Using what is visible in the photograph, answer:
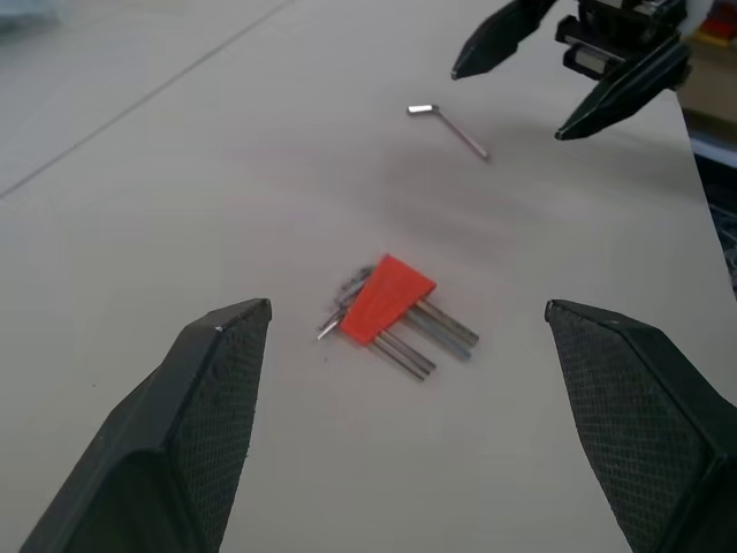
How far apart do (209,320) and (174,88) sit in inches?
11.54

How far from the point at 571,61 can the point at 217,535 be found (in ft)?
0.975

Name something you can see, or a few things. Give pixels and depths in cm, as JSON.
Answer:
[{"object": "holder", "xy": [386, 300], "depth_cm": 21.3}, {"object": "loose hex key", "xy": [465, 138], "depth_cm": 31.5}]

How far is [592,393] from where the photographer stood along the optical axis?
8.3 centimetres

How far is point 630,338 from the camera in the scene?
74 millimetres

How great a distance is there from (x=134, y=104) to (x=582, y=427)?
12.65 inches

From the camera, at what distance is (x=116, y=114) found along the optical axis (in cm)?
28.7

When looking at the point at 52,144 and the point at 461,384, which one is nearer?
the point at 461,384

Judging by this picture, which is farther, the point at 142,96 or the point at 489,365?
the point at 142,96

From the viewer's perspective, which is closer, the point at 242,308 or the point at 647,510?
the point at 647,510

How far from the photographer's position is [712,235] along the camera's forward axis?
0.942 ft

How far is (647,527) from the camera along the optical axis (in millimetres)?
67

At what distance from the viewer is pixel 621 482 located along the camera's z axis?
7.4cm

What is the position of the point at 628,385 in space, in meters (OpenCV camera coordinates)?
(0.042, 0.017, 0.072)

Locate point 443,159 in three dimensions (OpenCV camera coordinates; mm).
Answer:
(49, -78, 297)

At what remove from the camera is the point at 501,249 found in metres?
0.251

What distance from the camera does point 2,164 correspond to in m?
0.246
